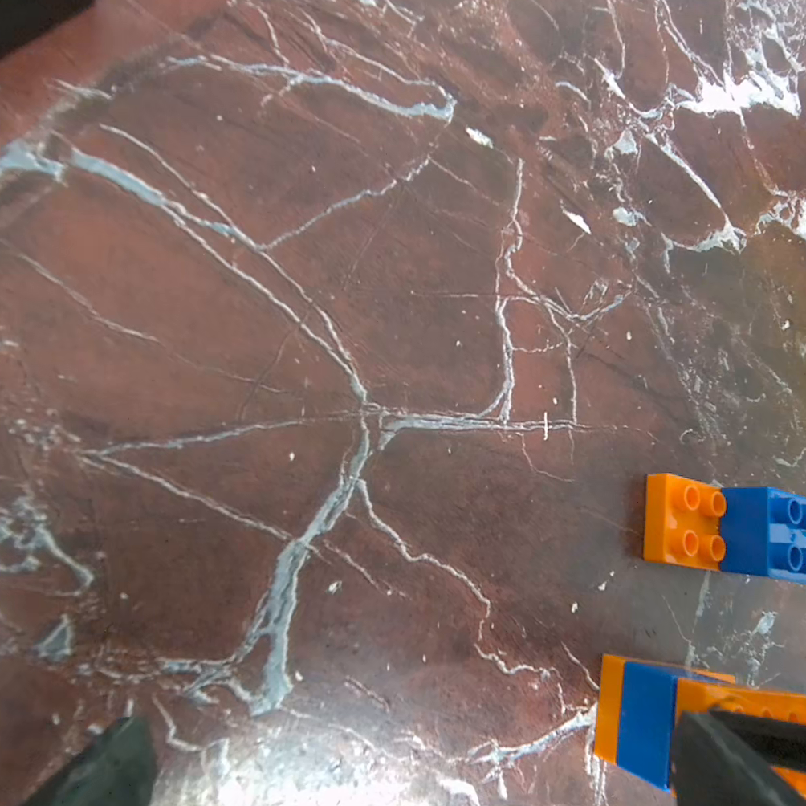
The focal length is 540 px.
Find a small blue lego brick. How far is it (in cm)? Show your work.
Pixel: (773, 523)
Opposite edges: (771, 576), (776, 489)
Apparent size = sqrt((776 - 771)**2 + (576 - 489)**2) = 87 px
Real size ~ 3.1 cm
Distance from the camera = focal length * real size / apparent size = 540 * 3.1 / 87 = 19.2 cm
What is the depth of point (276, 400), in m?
0.149
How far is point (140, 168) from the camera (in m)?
0.138
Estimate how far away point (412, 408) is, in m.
0.168
